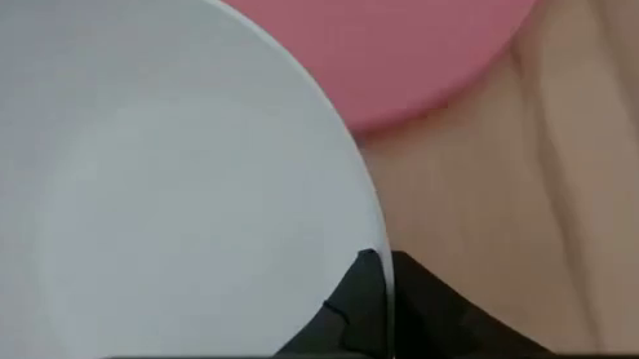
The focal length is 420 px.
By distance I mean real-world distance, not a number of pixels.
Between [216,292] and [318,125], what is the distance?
6.6 cm

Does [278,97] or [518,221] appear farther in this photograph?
[518,221]

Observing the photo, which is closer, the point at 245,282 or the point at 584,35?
the point at 245,282

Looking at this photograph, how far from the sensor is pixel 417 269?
0.301 ft

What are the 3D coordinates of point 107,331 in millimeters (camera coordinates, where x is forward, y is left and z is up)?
(147, 74, -53)

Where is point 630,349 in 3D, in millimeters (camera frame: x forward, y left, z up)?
(193, -155, -85)

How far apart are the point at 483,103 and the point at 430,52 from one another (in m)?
0.044

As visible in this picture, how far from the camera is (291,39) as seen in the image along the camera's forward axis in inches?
10.89

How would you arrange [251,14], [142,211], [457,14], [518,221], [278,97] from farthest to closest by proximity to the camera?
[251,14] > [457,14] > [518,221] > [142,211] > [278,97]

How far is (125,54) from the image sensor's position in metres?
0.135

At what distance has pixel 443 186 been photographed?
23.4 cm

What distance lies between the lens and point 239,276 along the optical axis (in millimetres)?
139

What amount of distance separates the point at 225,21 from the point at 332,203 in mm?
59

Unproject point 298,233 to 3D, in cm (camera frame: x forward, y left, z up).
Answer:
(13.4, 0.6, -1.7)

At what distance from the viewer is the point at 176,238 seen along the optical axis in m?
0.144

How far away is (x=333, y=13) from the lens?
0.277m

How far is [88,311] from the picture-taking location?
149mm

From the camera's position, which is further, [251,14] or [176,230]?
[251,14]

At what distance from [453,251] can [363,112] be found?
93mm

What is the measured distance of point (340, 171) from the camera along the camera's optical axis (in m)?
0.122

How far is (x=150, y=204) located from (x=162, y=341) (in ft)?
0.154

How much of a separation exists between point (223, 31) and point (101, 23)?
1.54 inches

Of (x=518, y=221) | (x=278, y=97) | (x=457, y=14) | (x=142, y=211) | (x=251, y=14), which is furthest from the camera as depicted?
(x=251, y=14)
